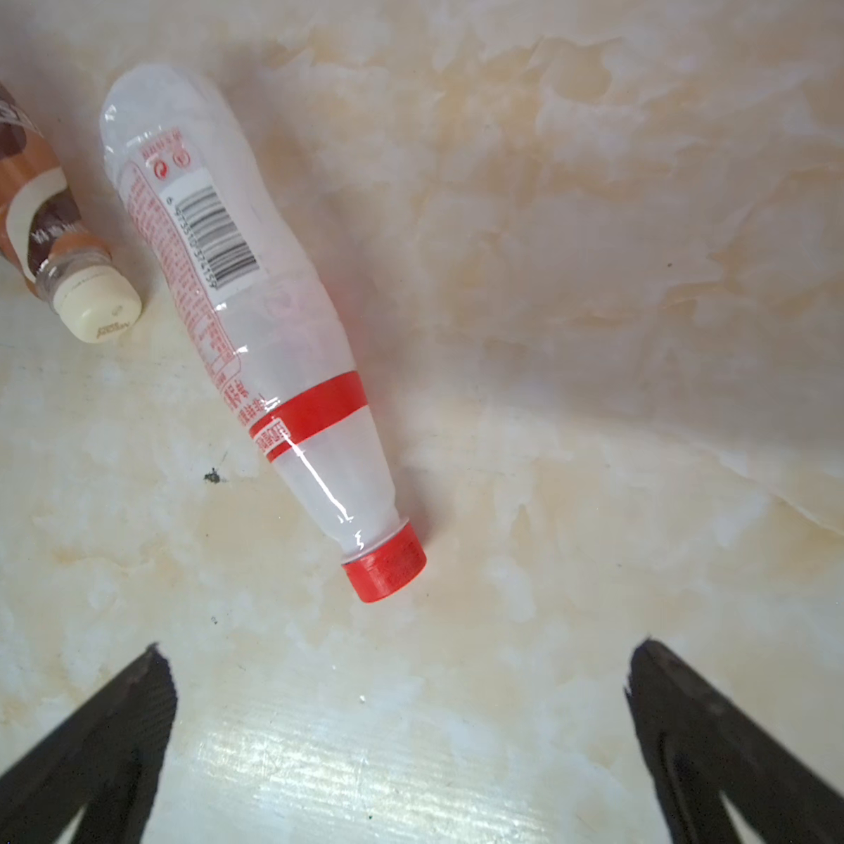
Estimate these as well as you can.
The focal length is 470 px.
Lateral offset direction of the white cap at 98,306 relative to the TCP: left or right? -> The answer is left.
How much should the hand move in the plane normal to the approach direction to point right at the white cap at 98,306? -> Shift 13 cm left and 3 cm up.
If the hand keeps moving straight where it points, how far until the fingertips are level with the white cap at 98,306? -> About 14 cm, forward only.
